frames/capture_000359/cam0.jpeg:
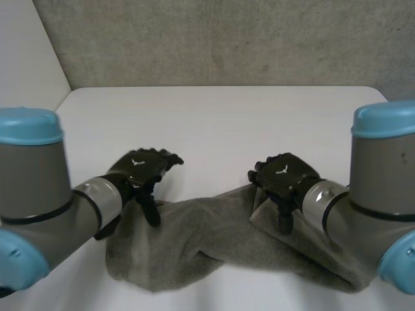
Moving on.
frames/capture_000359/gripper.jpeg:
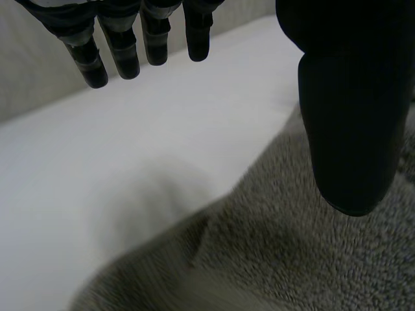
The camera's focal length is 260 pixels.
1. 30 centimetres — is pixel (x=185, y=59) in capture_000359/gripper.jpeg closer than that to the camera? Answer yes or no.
no
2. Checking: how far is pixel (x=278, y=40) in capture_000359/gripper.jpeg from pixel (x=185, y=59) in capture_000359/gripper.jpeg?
~27.7 centimetres
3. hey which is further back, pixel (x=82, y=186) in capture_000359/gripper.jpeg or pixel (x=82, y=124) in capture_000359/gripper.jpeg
pixel (x=82, y=124) in capture_000359/gripper.jpeg
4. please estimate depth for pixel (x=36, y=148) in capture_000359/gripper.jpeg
~46.6 centimetres
